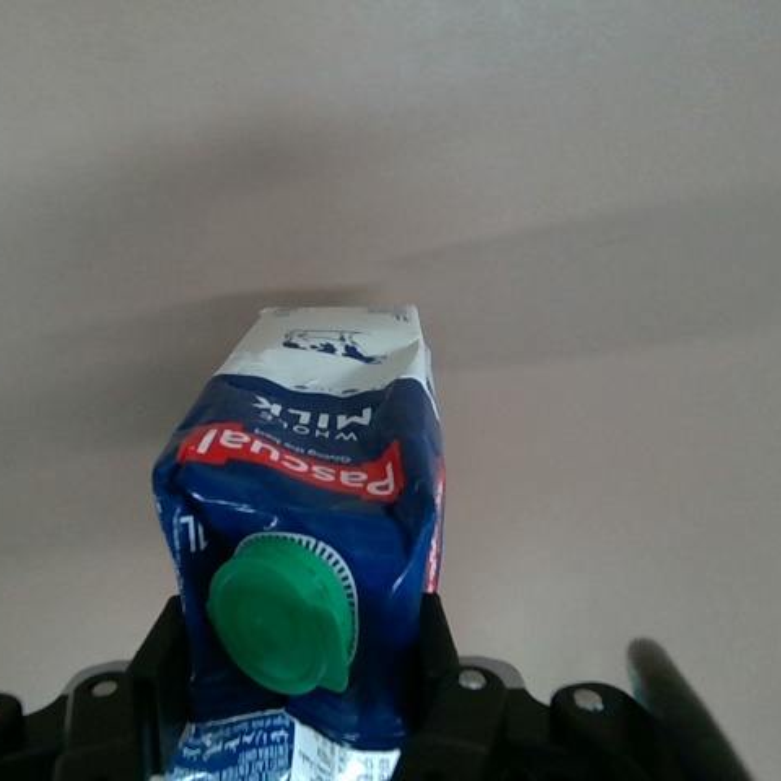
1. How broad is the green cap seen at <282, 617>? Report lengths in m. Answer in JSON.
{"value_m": 0.032}
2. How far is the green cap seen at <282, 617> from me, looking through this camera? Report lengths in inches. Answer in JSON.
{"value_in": 4.8}
